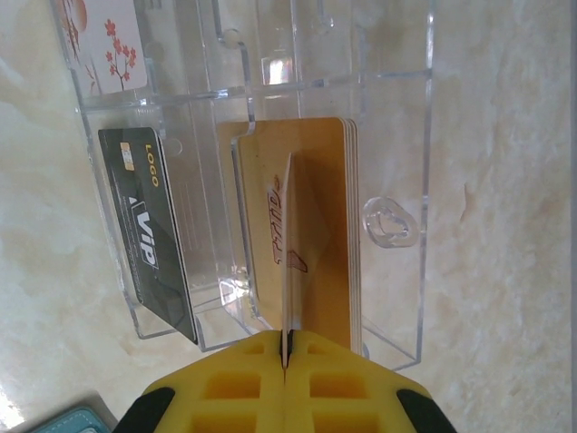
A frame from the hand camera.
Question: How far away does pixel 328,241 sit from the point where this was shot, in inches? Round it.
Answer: 4 in

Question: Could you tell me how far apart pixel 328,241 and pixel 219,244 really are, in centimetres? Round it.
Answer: 10 cm

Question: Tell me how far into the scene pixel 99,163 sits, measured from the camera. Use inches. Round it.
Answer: 6 in

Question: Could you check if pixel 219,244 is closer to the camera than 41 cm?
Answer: Yes

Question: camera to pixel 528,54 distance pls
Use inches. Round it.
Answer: 10 in

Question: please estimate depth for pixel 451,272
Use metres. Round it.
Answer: 0.27 m

